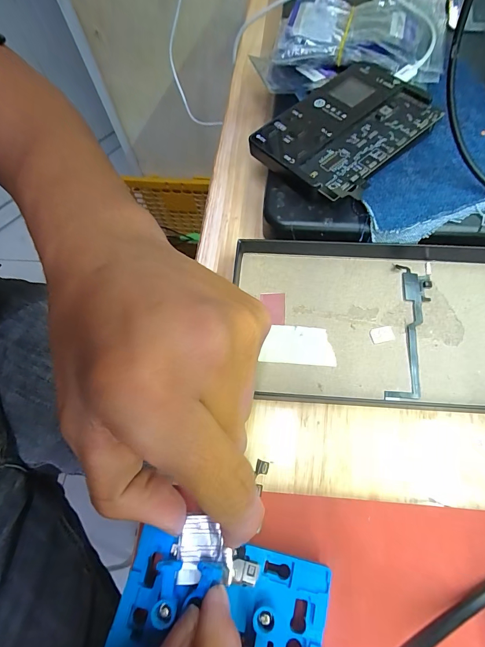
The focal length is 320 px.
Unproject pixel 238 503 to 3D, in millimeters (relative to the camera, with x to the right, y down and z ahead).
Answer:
(-1, 55, 95)

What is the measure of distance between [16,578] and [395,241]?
44.5 cm

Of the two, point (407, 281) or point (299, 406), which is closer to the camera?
point (299, 406)

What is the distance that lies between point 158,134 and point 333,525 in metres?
0.692

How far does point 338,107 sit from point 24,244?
1.250 metres

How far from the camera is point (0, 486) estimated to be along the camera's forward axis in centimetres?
33.4

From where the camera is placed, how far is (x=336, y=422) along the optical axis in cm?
16.6

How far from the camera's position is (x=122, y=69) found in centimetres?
57.9

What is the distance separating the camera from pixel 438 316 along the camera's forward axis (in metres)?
0.184

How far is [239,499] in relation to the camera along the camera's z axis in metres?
0.095

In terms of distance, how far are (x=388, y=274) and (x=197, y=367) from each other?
0.512 ft

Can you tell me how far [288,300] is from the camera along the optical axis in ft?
0.649

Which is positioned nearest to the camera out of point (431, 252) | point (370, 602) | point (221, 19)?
point (370, 602)

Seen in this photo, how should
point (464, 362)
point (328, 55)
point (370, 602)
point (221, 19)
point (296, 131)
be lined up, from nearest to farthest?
point (370, 602) < point (464, 362) < point (296, 131) < point (328, 55) < point (221, 19)

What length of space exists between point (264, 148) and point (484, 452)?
213 mm

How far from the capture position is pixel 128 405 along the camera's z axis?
0.082 m

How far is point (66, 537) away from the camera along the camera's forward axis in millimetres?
355

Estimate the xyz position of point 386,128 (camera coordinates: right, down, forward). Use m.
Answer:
(0.091, -0.121, 0.209)

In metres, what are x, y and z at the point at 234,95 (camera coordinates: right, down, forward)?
(-0.005, -0.195, 0.300)

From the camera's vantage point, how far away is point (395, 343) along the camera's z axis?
0.179 meters

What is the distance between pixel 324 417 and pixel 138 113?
0.657m

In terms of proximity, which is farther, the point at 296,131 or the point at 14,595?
the point at 14,595

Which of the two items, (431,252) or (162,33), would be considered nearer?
(431,252)
